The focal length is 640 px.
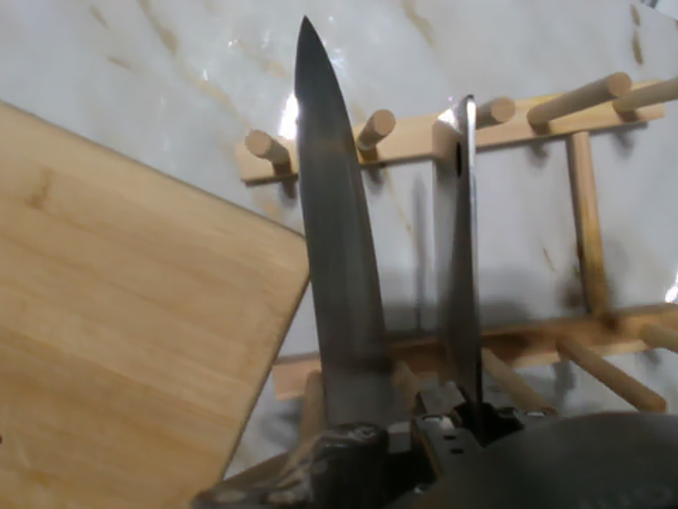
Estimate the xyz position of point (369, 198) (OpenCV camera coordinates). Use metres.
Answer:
(0.016, -0.029, 0.332)

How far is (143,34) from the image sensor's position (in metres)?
0.32

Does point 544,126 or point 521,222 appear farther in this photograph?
point 521,222

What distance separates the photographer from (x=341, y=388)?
30.1 cm

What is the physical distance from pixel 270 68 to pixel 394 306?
13.7cm

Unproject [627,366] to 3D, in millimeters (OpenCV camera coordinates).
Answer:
(156, 61, 343)

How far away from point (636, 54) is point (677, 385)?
0.18 m

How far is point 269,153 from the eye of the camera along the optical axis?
0.23m

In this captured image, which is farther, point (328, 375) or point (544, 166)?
point (544, 166)

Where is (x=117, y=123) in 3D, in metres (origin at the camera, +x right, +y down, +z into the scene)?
(-0.111, -0.066, 0.325)

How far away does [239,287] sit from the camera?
0.32 m

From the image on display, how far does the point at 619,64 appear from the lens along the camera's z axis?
0.33 m

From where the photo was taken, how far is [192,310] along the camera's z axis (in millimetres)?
315

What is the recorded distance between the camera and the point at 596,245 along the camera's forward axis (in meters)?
0.33

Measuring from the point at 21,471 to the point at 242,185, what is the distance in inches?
7.01

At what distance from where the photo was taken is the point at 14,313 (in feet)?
1.03

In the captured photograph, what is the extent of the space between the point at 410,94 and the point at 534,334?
139mm

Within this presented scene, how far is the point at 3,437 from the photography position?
31.8 centimetres

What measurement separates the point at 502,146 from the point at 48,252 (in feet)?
0.76

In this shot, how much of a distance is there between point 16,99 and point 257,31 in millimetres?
124

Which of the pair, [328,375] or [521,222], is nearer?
[328,375]
